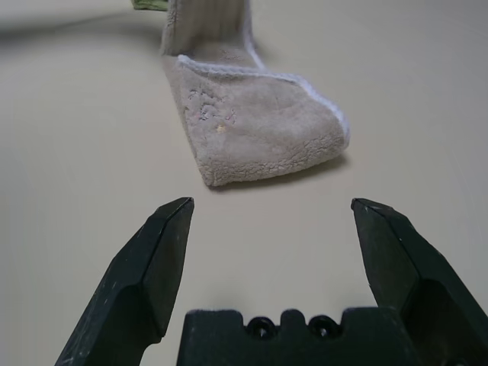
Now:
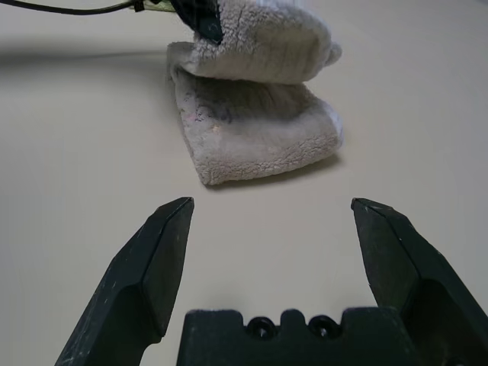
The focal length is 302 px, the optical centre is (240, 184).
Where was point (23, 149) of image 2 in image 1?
[25, 149]
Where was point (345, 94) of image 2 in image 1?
[351, 93]
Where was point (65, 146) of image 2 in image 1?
[68, 146]
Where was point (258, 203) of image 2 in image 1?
[262, 204]
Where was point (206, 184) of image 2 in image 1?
[209, 185]
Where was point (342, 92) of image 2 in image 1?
[348, 91]
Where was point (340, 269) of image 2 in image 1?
[345, 273]
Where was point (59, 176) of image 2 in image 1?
[62, 176]
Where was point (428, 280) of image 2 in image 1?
on the gripper
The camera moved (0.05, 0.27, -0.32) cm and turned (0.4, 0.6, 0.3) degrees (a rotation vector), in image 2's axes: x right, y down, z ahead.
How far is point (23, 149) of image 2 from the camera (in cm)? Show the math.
In image 1: (25, 149)
Lens distortion: small
Corrected for the turn = (25, 149) rotated by (-0.4, -0.6, -0.3) degrees = (20, 152)
Parallax in x = 20 - 23 = -3 px, too small to triangulate
Depth ≈ 23.3 cm
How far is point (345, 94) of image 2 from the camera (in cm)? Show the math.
In image 1: (351, 93)
Lens distortion: small
Corrected for the turn = (351, 93) rotated by (-0.4, -0.6, -0.3) degrees = (347, 95)
Parallax in x = 347 - 345 = 2 px, too small to triangulate
Depth ≈ 39.5 cm
